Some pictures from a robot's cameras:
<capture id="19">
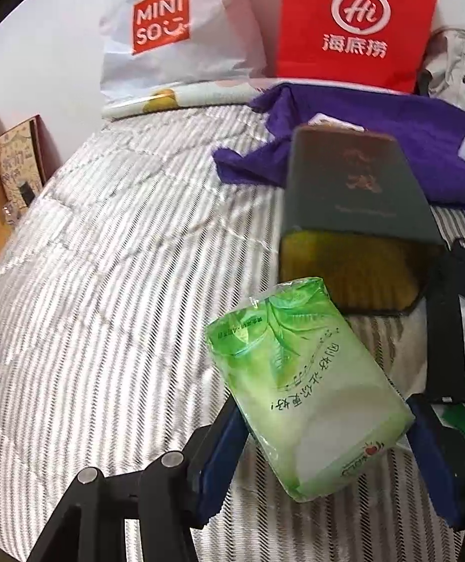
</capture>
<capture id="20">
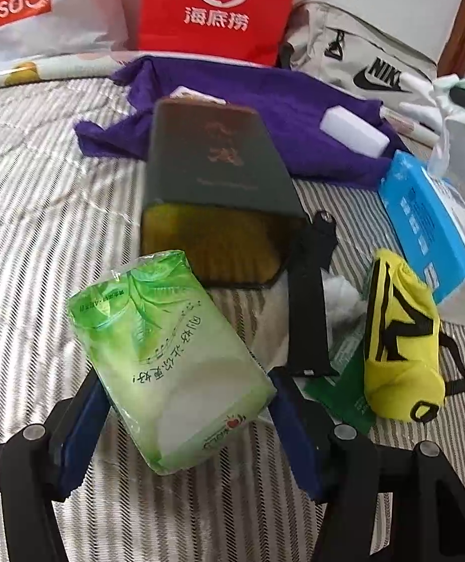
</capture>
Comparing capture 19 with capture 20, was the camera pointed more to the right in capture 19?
no

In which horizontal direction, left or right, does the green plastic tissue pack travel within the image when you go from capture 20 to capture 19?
right

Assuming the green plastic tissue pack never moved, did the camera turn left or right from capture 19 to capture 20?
right

